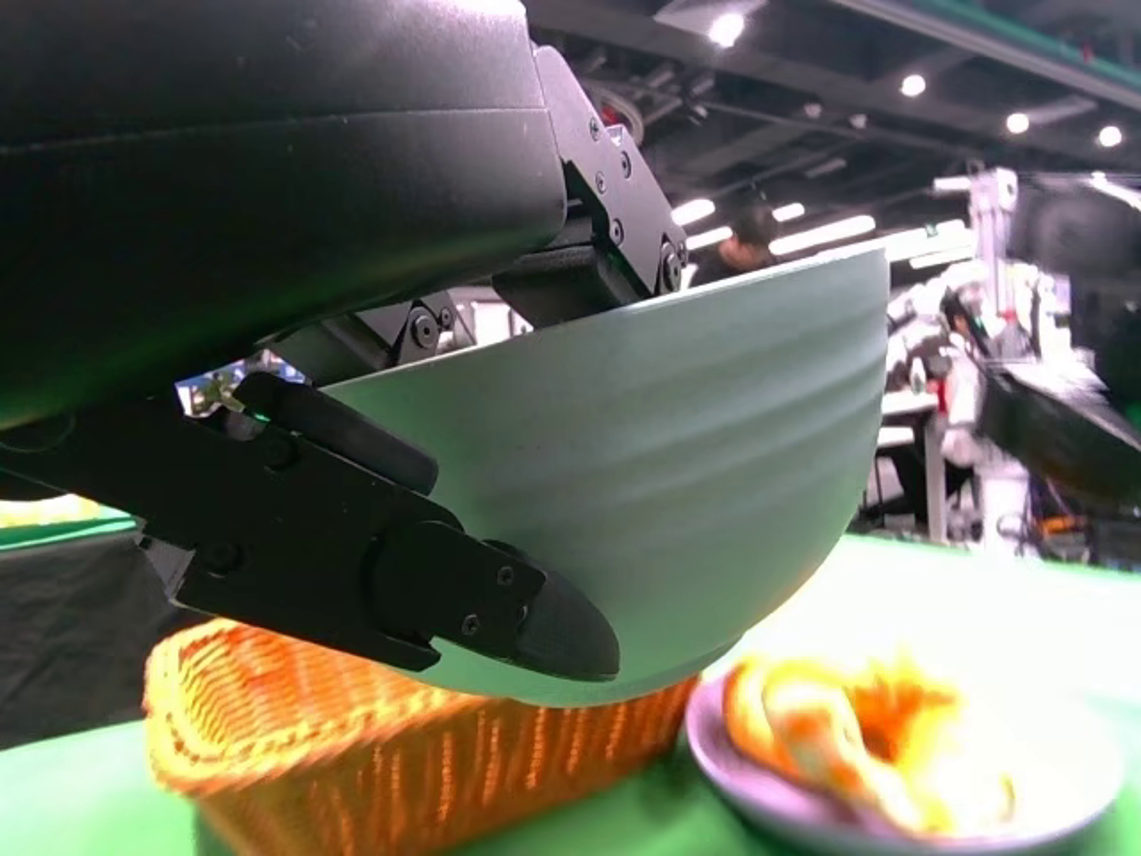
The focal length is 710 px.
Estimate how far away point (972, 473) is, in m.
2.595
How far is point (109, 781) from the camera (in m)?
0.407
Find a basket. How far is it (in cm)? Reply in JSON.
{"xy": [359, 751], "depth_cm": 27.0}
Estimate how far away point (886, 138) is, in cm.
539.1
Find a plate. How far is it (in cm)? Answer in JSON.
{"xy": [1052, 806], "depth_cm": 27.5}
